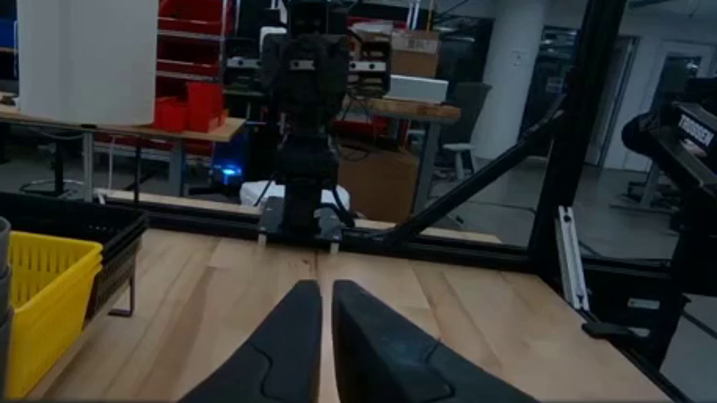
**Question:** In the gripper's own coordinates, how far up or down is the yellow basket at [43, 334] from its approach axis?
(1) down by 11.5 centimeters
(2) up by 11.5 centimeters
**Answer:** 1

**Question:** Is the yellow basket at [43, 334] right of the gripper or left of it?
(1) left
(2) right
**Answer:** 1

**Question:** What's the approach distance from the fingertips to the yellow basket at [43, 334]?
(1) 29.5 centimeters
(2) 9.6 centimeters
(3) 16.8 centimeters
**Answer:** 3

